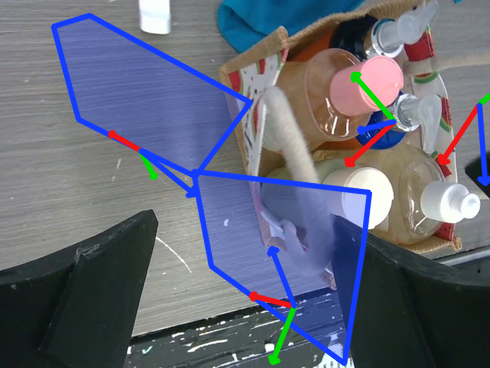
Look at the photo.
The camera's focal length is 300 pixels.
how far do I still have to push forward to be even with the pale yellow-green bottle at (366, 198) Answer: About 5.3 cm.
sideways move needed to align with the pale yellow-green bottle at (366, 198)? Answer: Right 9.2 cm.
